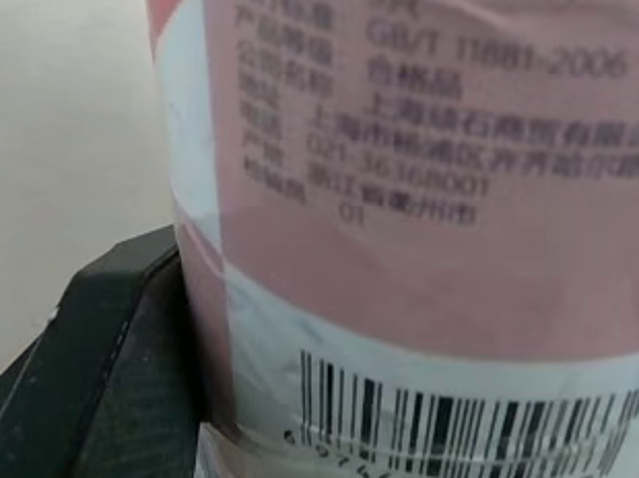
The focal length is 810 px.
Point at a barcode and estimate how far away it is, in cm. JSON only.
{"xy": [456, 439], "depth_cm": 6.3}
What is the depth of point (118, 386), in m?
0.064
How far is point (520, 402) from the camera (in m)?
0.061
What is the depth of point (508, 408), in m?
0.061
